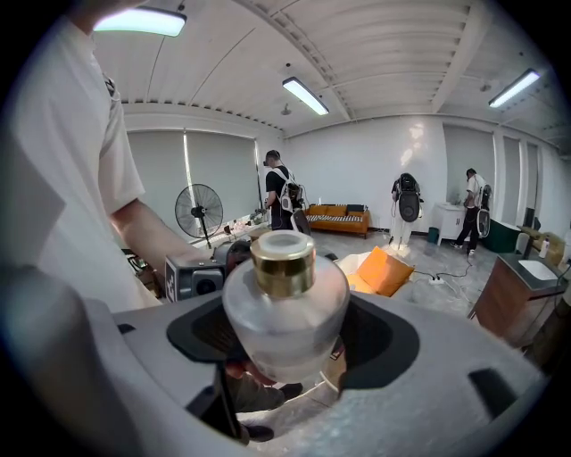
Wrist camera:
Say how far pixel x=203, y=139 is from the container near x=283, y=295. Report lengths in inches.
about 131.8 inches

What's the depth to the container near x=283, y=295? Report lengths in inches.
about 2.5 inches

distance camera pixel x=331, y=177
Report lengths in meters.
about 3.559 meters

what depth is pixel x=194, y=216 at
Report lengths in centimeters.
about 189.1 centimeters

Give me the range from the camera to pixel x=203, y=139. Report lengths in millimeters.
about 2275 millimeters

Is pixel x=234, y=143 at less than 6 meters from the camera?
yes

